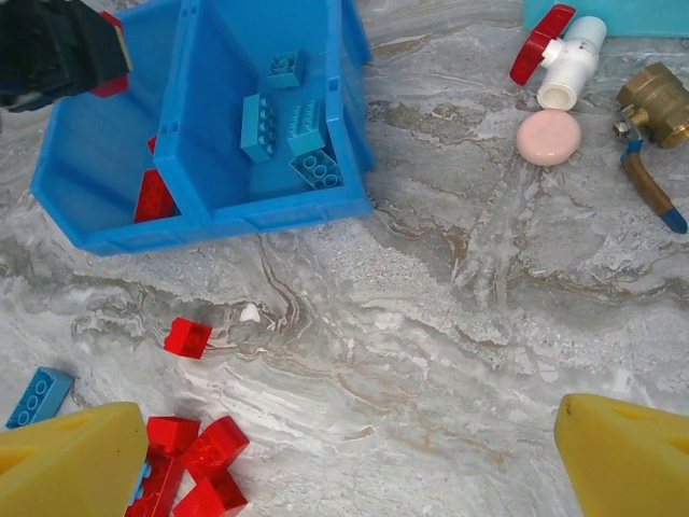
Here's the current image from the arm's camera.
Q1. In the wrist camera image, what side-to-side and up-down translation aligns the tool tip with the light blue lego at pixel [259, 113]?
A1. Left: 88 millimeters, up: 23 millimeters.

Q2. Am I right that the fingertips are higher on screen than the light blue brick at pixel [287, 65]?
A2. No.

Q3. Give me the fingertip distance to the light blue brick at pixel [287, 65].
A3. 443 millimeters.

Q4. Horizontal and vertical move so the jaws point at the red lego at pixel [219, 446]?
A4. Left: 105 millimeters, down: 214 millimeters.

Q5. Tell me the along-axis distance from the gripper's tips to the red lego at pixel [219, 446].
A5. 176 millimeters.

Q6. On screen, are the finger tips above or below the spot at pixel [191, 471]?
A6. Above.

